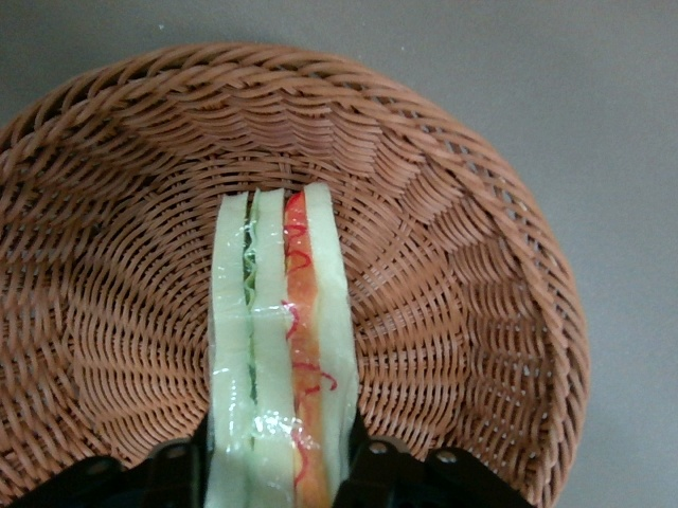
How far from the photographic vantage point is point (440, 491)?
0.323 ft

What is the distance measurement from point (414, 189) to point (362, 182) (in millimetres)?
27

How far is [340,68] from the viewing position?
146 mm

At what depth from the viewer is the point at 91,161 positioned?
6.86 inches

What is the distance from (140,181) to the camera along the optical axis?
0.643 feet

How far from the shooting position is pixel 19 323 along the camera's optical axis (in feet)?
0.658

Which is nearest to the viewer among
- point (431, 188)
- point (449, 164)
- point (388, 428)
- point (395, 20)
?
point (449, 164)

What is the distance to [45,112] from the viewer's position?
0.501 feet

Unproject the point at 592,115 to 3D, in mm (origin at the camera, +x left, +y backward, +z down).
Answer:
(-125, -203, -72)

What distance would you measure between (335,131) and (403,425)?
0.520ft

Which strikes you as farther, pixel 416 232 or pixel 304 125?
pixel 416 232

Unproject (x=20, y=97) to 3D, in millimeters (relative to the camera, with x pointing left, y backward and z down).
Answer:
(160, -204, -81)

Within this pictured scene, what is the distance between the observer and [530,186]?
21.1 centimetres

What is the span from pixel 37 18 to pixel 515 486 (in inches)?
12.46

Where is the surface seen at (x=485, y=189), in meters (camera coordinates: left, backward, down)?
(-0.054, -0.153, -0.026)

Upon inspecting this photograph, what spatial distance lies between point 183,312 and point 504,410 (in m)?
0.168

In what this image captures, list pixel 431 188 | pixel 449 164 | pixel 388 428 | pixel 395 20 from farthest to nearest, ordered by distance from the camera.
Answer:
pixel 388 428, pixel 395 20, pixel 431 188, pixel 449 164

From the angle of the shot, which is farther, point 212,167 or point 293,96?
point 212,167

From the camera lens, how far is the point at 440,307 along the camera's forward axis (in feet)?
0.684

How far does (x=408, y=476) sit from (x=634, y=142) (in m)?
0.202

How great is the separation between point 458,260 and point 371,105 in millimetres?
89

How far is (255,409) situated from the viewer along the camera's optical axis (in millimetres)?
129

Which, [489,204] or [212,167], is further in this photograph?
[212,167]
